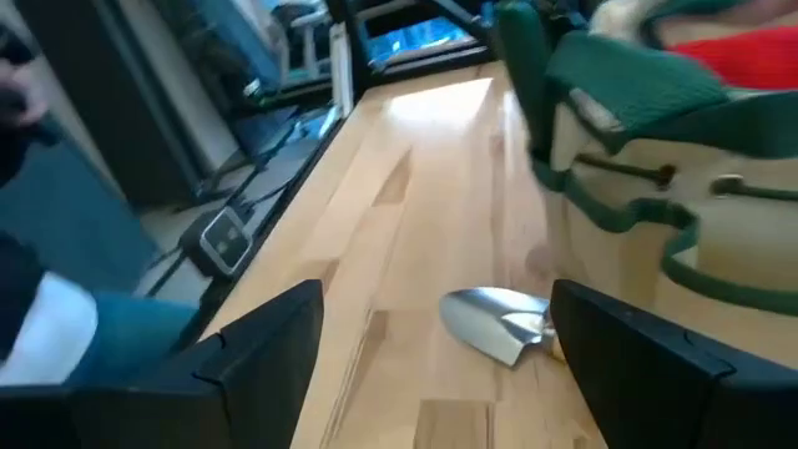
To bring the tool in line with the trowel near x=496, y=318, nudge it right.
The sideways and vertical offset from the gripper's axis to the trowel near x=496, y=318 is 1.7in right and 3.2in down.
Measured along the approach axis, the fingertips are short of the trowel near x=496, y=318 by 4.3in.
